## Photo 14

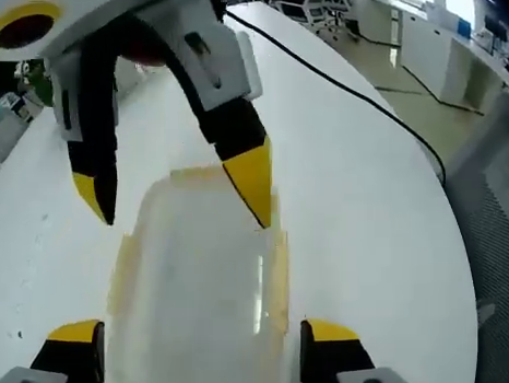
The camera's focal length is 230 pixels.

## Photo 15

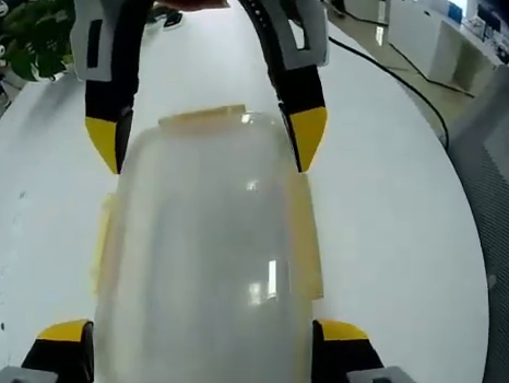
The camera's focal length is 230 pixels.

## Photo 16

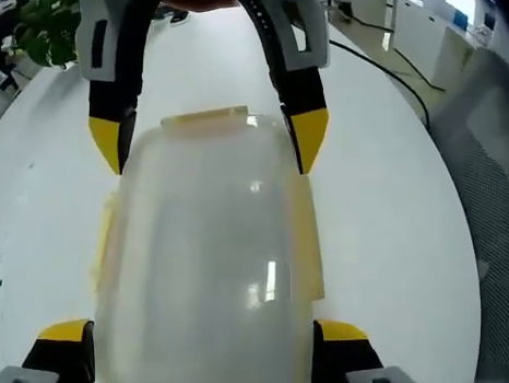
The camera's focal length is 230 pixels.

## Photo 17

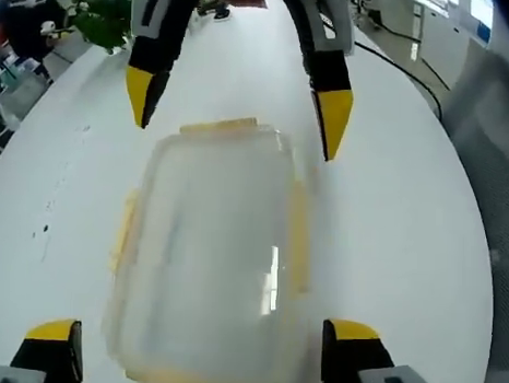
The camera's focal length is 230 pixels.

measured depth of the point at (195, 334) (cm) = 15.2
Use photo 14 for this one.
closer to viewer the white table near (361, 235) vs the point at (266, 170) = point at (266, 170)
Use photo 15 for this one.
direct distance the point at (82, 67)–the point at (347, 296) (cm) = 21.5
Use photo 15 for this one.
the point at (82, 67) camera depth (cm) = 7.7
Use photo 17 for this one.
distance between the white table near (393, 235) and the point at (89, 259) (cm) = 31.9
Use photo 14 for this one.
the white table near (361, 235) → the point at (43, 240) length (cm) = 46.4
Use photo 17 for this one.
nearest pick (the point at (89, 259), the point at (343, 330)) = point at (343, 330)
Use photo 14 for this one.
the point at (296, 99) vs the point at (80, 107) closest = point at (80, 107)
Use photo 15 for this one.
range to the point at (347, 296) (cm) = 14.7
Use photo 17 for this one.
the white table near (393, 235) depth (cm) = 17.7
